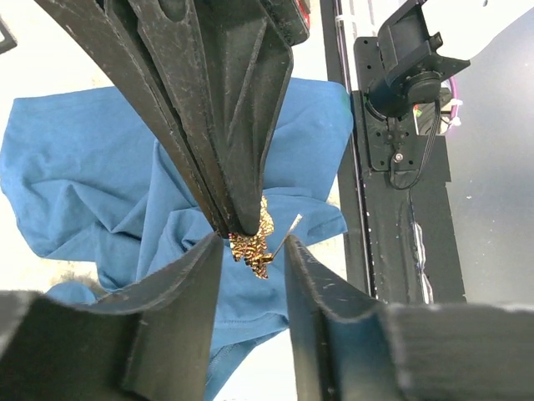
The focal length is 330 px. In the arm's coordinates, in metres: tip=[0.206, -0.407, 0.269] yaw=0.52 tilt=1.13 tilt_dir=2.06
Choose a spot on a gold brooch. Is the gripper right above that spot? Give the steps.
Gold brooch: pixel (249, 248)
Going straight down, the gripper lands at: (252, 241)
Gap right in the image ≈ -0.002 m
Gap up in the image ≈ -0.006 m
Image right, in the arm's axes = (cos(yaw), sin(yaw)) = (cos(0.52), sin(0.52)) = (0.868, 0.497)
Image up, in the arm's axes = (-sin(yaw), cos(yaw)) = (-0.497, 0.868)
Move = gap right × image right + gap up × image up = -0.002 × (0.868, 0.497) + (-0.006) × (-0.497, 0.868) = (0.001, -0.006) m
Goal = tip + move = (0.206, -0.407) + (0.001, -0.006) = (0.207, -0.413) m
Length of the move = √(0.001² + (-0.006)²) = 0.006 m
Lined up (within 0.02 m)? 0.006 < 0.02, so yes
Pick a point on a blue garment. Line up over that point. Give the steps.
Blue garment: pixel (95, 191)
Going straight down, the gripper lands at: (252, 241)
Gap right in the image ≈ -0.178 m
Gap up in the image ≈ 0.082 m
Image right, in the arm's axes = (cos(yaw), sin(yaw)) = (cos(0.52), sin(0.52)) = (0.868, 0.497)
Image up, in the arm's axes = (-sin(yaw), cos(yaw)) = (-0.497, 0.868)
Move = gap right × image right + gap up × image up = -0.178 × (0.868, 0.497) + 0.082 × (-0.497, 0.868) = (-0.195, -0.017) m
Goal = tip + move = (0.206, -0.407) + (-0.195, -0.017) = (0.011, -0.424) m
Length of the move = √((-0.195)² + (-0.017)²) = 0.196 m
Lined up to begin with (within 0.02 m)? 0.196 ≥ 0.02, so no
